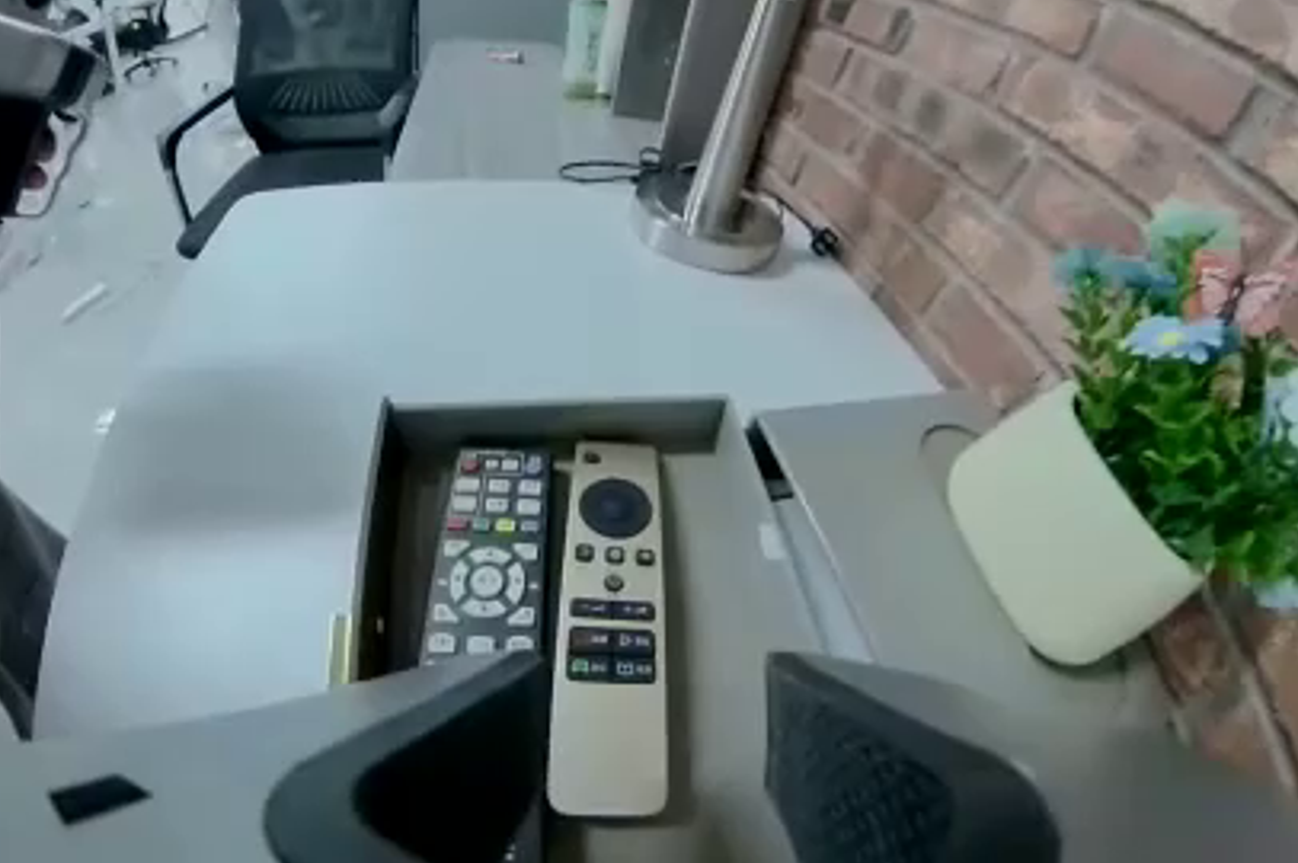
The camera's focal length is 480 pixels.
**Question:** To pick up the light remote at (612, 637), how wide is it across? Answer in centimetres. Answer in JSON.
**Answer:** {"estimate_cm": 4.2}

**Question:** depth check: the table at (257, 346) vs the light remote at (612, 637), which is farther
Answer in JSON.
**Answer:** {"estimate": "table"}

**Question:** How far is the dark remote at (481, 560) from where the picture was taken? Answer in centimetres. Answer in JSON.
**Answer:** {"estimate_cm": 19.1}

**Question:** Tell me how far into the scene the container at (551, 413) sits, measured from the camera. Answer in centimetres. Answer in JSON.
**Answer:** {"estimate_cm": 23.7}

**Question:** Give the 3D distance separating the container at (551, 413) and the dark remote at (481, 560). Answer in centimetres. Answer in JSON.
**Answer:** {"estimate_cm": 8.0}

